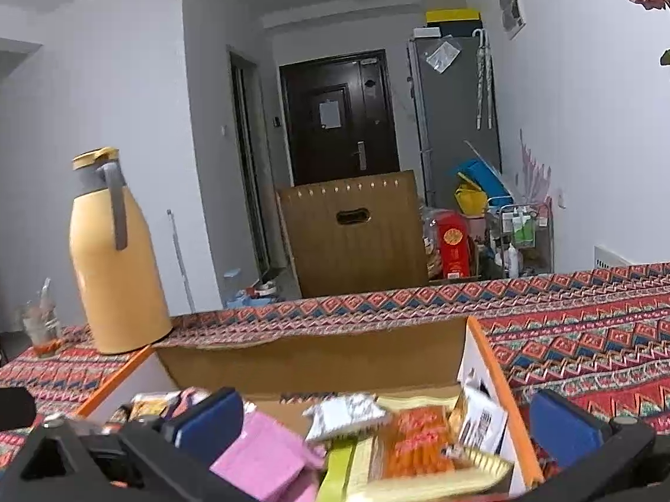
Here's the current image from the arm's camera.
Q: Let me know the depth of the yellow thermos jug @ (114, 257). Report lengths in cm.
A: 55.8
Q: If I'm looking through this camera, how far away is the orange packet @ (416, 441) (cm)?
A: 26.7
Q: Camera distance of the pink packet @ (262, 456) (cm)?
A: 25.7
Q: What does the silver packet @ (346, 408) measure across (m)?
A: 0.051
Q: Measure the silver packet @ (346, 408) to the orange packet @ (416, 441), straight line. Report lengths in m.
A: 0.064
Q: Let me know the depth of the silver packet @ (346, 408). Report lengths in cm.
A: 30.9
